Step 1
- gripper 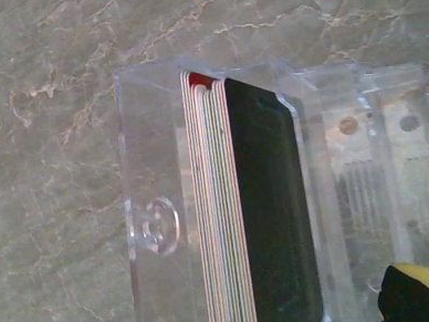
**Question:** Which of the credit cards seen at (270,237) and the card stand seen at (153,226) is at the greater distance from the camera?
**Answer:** The card stand is farther.

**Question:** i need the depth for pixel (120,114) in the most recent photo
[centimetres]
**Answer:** Looks like 24.3 cm.

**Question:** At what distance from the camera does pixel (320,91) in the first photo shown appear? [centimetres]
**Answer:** 21.3 cm from the camera.

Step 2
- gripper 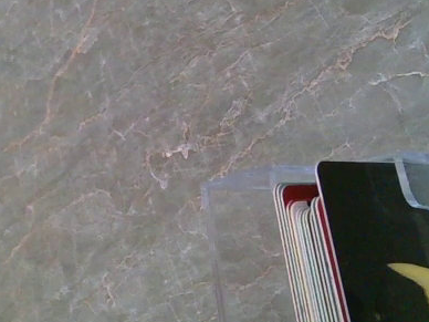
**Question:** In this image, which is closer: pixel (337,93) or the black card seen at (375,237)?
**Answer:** The black card seen at (375,237) is nearer.

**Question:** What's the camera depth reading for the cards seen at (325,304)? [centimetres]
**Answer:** Estimated at 10.1 cm.

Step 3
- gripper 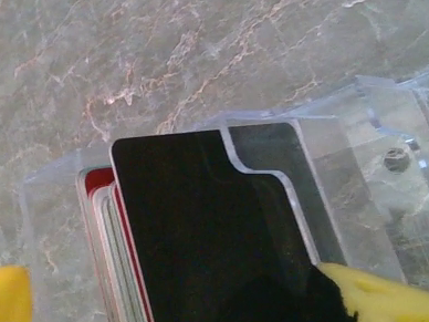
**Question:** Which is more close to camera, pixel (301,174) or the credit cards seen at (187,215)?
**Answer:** The credit cards seen at (187,215) is closer.

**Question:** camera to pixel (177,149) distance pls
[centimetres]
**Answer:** Estimated at 10.9 cm.

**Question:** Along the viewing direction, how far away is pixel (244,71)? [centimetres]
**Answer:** Its depth is about 18.0 cm.

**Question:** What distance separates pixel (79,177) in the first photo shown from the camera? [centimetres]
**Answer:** Estimated at 24.9 cm.

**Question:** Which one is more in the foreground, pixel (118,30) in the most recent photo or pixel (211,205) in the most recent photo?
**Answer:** Pixel (211,205) in the most recent photo, it seems.

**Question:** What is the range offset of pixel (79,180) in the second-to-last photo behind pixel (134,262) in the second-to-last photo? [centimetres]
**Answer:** Depth difference is 4.4 cm.

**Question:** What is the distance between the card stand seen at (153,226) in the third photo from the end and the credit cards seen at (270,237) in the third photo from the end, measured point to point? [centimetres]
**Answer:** My estimate is 11.3 cm.

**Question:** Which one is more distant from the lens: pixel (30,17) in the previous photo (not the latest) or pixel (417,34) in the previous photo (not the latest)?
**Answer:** Farther: pixel (30,17) in the previous photo (not the latest)

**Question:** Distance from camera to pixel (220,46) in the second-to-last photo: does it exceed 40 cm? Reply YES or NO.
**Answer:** NO

